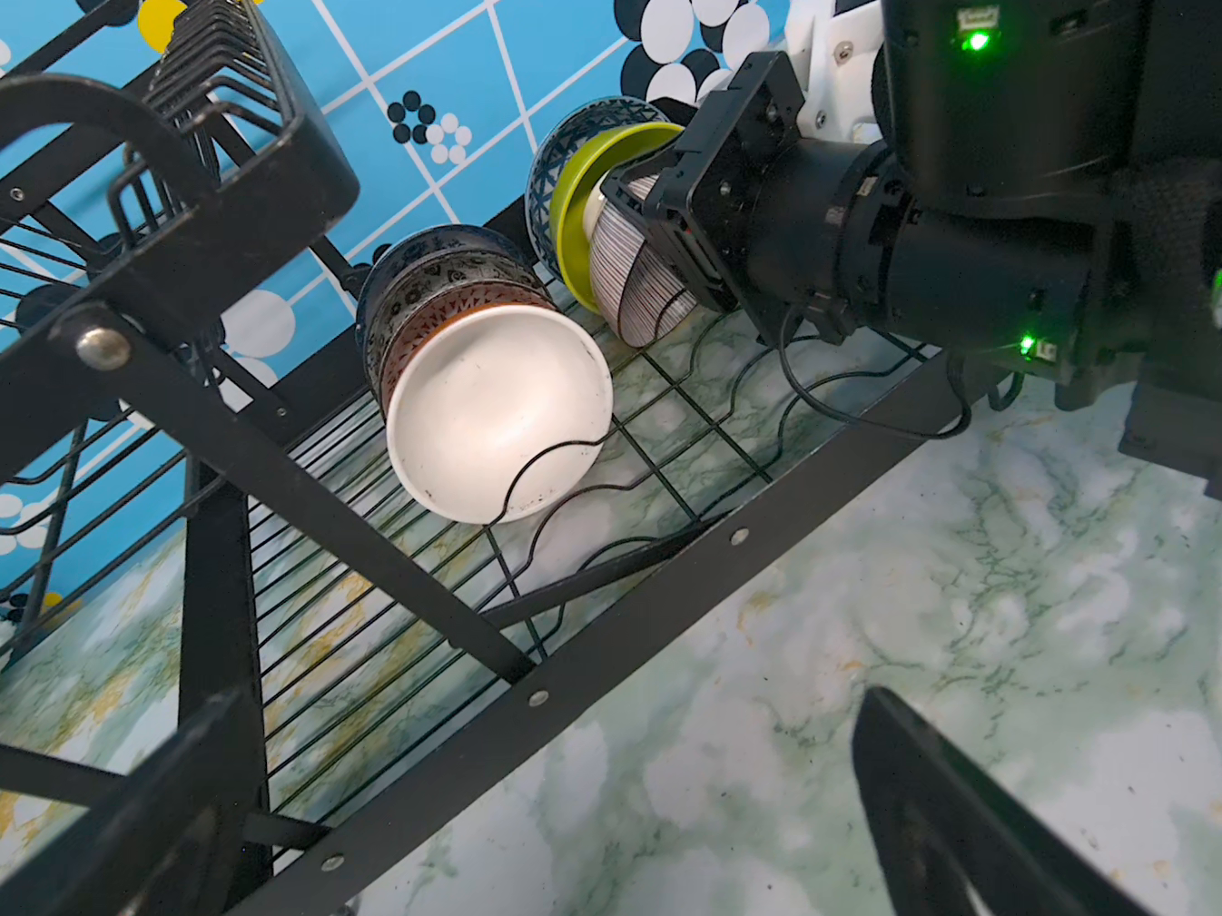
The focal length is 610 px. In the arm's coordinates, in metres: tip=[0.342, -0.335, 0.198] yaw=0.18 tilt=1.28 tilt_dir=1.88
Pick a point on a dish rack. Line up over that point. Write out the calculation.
Dish rack: at (632, 608)
Going straight down, the gripper lands at: (756, 894)
Gap right in the picture ≈ -0.016 m
Gap up in the picture ≈ 0.073 m
Picture right, in the arm's axes = (cos(yaw), sin(yaw)) = (cos(0.18), sin(0.18)) = (0.984, 0.179)
Picture up, in the arm's axes = (-sin(yaw), cos(yaw)) = (-0.179, 0.984)
Move = gap right × picture right + gap up × picture up = -0.016 × (0.984, 0.179) + 0.073 × (-0.179, 0.984) = (-0.029, 0.069) m
Target = tip + move = (0.342, -0.335) + (-0.029, 0.069) = (0.313, -0.266) m
Length of the move = √((-0.029)² + 0.069²) = 0.075 m
Already lined up (within 0.02 m)? 0.075 ≥ 0.02, so no
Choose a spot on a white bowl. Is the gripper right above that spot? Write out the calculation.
White bowl: at (492, 418)
Going straight down, the gripper lands at: (756, 894)
Gap right in the picture ≈ -0.091 m
Gap up in the picture ≈ 0.205 m
Picture right, in the arm's axes = (cos(yaw), sin(yaw)) = (cos(0.18), sin(0.18)) = (0.984, 0.179)
Picture up, in the arm's axes = (-sin(yaw), cos(yaw)) = (-0.179, 0.984)
Move = gap right × picture right + gap up × picture up = -0.091 × (0.984, 0.179) + 0.205 × (-0.179, 0.984) = (-0.126, 0.185) m
Target = tip + move = (0.342, -0.335) + (-0.126, 0.185) = (0.216, -0.150) m
Length of the move = √((-0.126)² + 0.185²) = 0.224 m
Lined up (within 0.02 m)? 0.224 ≥ 0.02, so no
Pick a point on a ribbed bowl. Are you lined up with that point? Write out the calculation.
Ribbed bowl: at (632, 286)
Going straight down, the gripper lands at: (756, 894)
Gap right in the picture ≈ 0.008 m, after correcting for the viewing angle (in raw pixels, the point is left of the landing spot)
Gap up in the picture ≈ 0.223 m
Picture right, in the arm's axes = (cos(yaw), sin(yaw)) = (cos(0.18), sin(0.18)) = (0.984, 0.179)
Picture up, in the arm's axes = (-sin(yaw), cos(yaw)) = (-0.179, 0.984)
Move = gap right × picture right + gap up × picture up = 0.008 × (0.984, 0.179) + 0.223 × (-0.179, 0.984) = (-0.032, 0.221) m
Target = tip + move = (0.342, -0.335) + (-0.032, 0.221) = (0.310, -0.114) m
Length of the move = √((-0.032)² + 0.221²) = 0.223 m
Lined up (within 0.02 m)? 0.223 ≥ 0.02, so no
